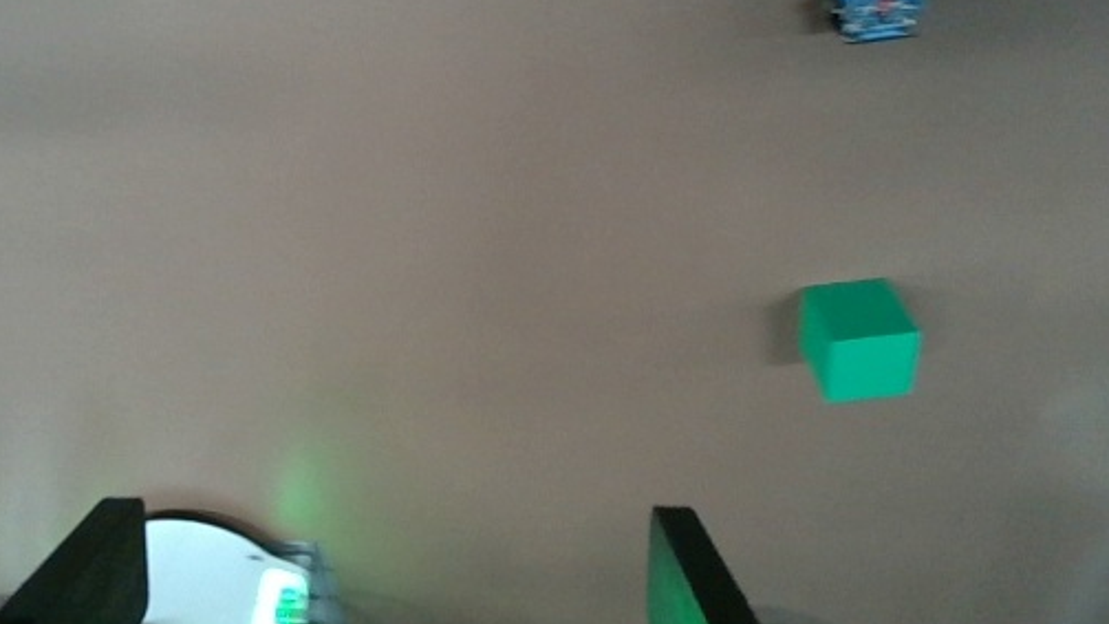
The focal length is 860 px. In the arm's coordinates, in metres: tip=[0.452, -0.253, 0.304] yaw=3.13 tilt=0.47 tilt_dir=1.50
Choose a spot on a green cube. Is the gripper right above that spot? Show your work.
Green cube: pixel (858, 340)
Going straight down, the gripper lands at: (448, 22)
Offset right in the picture ≈ 0.229 m
Offset up in the picture ≈ -0.170 m
Picture right, in the arm's axes = (cos(yaw), sin(yaw)) = (cos(3.13), sin(3.13)) = (-1.000, 0.012)
Picture up, in the arm's axes = (-sin(yaw), cos(yaw)) = (-0.012, -1.000)
Move = offset right × picture right + offset up × picture up = 0.229 × (-1.000, 0.012) + (-0.170) × (-0.012, -1.000) = (-0.227, 0.173) m
New position = tip + move = (0.452, -0.253) + (-0.227, 0.173) = (0.225, -0.080) m
Distance to move = √((-0.227)² + 0.173²) = 0.285 m
Lined up (within 0.02 m)? 0.285 ≥ 0.02, so no
